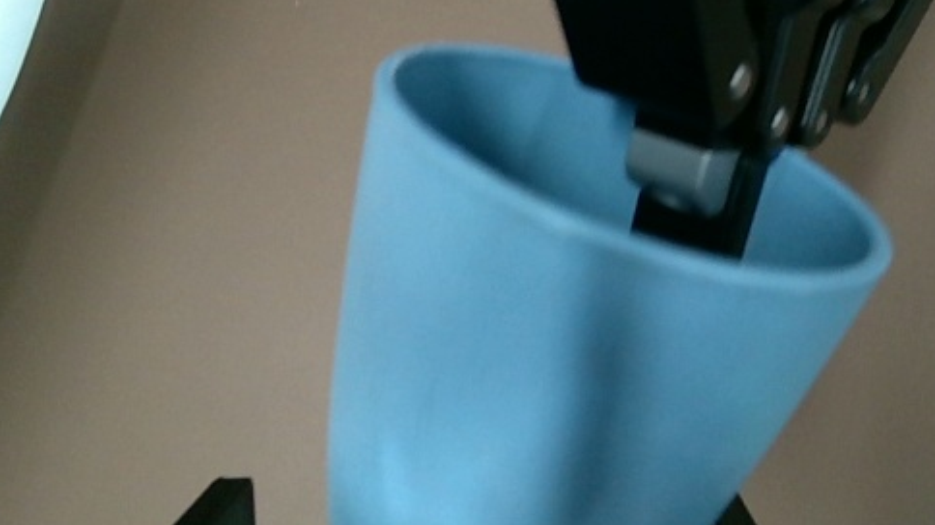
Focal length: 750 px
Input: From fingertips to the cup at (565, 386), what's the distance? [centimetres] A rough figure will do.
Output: 5 centimetres.
